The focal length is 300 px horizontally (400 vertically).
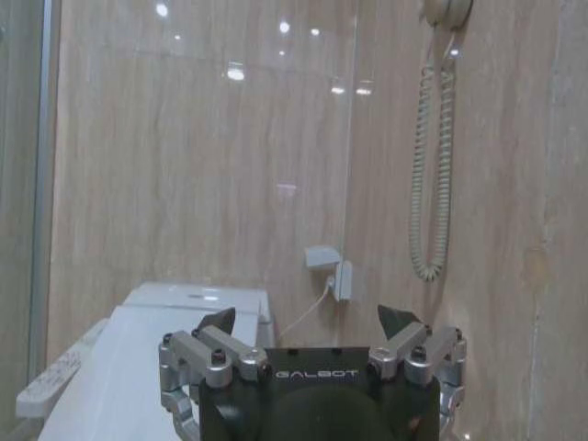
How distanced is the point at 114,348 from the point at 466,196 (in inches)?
26.98

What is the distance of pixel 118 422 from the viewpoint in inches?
19.37

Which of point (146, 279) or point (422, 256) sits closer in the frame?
point (422, 256)

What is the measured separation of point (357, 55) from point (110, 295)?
1028mm

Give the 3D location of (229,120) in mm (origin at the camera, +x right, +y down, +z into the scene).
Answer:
(-235, -271, 1021)

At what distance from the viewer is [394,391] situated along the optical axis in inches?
5.01

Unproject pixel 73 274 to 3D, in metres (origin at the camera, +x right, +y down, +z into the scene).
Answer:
(-0.743, 0.118, 0.984)

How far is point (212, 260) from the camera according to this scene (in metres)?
1.02

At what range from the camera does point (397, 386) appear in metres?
0.13

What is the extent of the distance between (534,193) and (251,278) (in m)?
0.85

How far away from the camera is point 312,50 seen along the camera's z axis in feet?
3.46

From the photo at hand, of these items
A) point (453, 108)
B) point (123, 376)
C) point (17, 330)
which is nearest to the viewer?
point (453, 108)

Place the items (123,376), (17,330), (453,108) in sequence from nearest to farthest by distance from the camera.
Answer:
(453,108)
(123,376)
(17,330)

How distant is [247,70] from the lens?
1.04 meters

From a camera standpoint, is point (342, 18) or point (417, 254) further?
point (342, 18)

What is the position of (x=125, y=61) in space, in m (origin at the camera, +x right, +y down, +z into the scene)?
(-0.587, -0.422, 1.010)

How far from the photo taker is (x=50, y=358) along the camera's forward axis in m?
0.97

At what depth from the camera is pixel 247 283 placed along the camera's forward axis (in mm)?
1026

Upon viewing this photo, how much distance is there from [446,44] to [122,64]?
1015 mm

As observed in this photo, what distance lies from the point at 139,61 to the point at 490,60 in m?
1.04

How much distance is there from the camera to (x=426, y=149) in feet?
1.53

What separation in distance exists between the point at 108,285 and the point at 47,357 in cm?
25.5

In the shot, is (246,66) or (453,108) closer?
(453,108)
